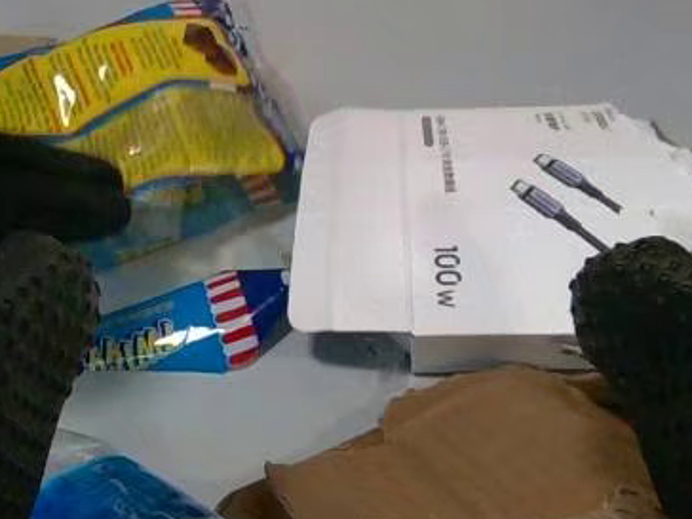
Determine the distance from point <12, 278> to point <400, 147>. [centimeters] I get 16.8 cm.
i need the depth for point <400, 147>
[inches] Its depth is about 9.3 in.
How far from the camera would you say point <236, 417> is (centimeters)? Roughly 19.4 cm from the viewpoint.
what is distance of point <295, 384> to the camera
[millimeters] About 203 mm from the camera.
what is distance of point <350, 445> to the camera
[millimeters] It's roughly 171 mm from the lens.
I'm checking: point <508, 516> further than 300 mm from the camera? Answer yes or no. No
